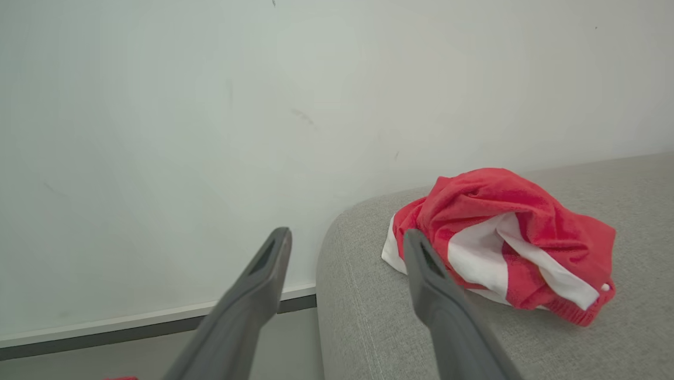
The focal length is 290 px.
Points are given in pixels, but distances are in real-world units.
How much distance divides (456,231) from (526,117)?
0.475m

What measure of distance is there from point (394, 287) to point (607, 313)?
16.0 centimetres

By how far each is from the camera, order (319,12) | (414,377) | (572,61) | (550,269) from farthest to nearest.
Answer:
(572,61), (319,12), (414,377), (550,269)

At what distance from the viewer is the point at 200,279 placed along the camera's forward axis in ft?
1.947

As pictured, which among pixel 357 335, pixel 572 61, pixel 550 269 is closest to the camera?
pixel 550 269

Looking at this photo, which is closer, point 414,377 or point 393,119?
point 414,377

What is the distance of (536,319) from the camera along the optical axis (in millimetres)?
188

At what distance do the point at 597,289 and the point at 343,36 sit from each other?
44.3 cm

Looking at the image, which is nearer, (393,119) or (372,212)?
(372,212)

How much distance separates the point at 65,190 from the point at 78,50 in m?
0.225

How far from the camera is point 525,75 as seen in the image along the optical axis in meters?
0.513

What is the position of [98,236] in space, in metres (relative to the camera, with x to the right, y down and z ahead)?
(-0.436, 0.085, 0.521)

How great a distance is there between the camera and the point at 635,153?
62.4 cm

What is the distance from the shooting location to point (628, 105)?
567mm

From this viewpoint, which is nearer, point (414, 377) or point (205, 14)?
point (414, 377)

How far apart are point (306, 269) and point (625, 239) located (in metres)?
0.534

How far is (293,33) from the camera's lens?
0.443 metres

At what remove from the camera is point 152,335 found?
2.045 feet

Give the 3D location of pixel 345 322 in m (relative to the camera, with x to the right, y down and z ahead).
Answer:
(0.008, 0.129, 0.262)

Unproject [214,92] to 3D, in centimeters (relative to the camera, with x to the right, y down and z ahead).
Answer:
(-18.8, -14.7, 45.9)

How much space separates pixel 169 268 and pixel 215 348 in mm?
611

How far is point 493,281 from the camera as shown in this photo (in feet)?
0.556

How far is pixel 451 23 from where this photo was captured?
465mm
